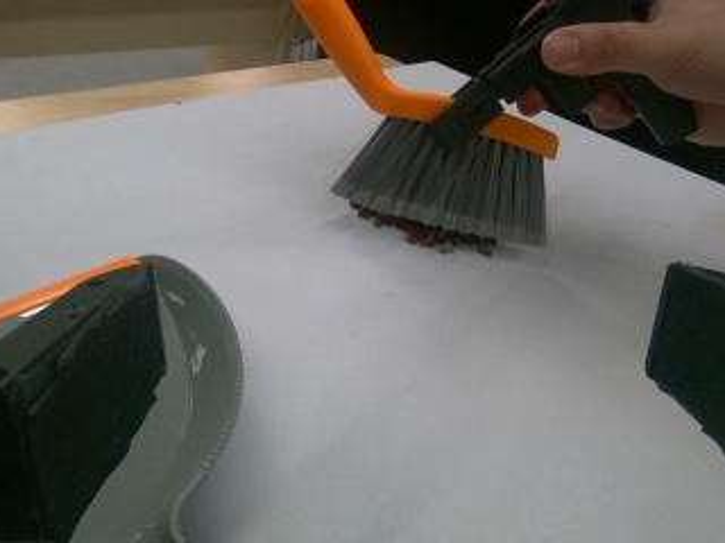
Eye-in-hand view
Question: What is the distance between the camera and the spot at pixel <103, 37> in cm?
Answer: Roughly 136 cm

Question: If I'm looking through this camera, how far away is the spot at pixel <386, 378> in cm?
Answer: Roughly 24 cm

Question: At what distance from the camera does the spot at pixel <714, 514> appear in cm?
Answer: Roughly 21 cm

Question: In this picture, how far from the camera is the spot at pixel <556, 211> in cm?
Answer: Roughly 41 cm

